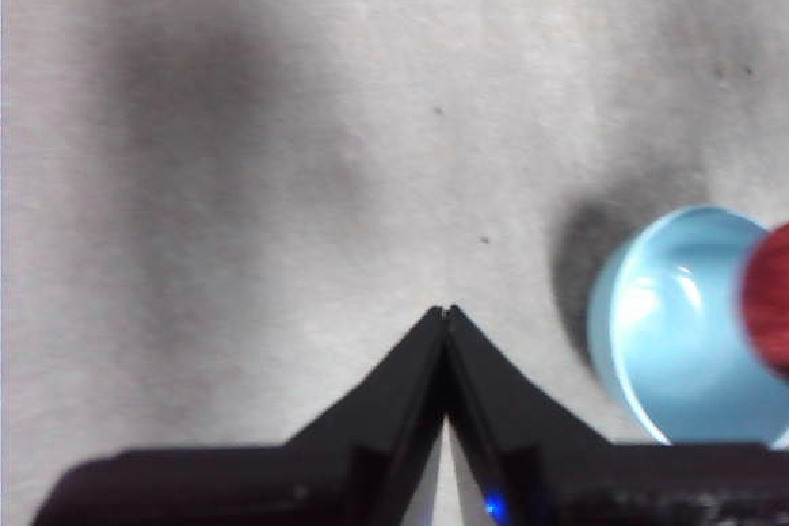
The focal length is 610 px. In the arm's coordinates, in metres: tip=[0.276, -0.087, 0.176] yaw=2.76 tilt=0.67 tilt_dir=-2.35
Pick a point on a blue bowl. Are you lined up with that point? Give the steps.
Blue bowl: pixel (673, 353)
Where the gripper would land if lowered straight down: (338, 344)
Offset right in the picture: about 0.183 m
Offset up in the picture: about -0.003 m
Picture right, in the arm's axes = (cos(yaw), sin(yaw)) = (cos(2.76), sin(2.76)) = (-0.928, 0.372)
Picture up, in the arm's axes = (-sin(yaw), cos(yaw)) = (-0.372, -0.928)
Move = offset right * picture right + offset up * picture up = 0.183 * (-0.928, 0.372) + (-0.003) * (-0.372, -0.928) = (-0.169, 0.071) m
Target = tip + move = (0.276, -0.087) + (-0.169, 0.071) = (0.107, -0.016) m
Distance to move = sqrt((-0.169)^2 + 0.071^2) = 0.183 m
Lined up (within 0.02 m)? 0.183 >= 0.02, so no
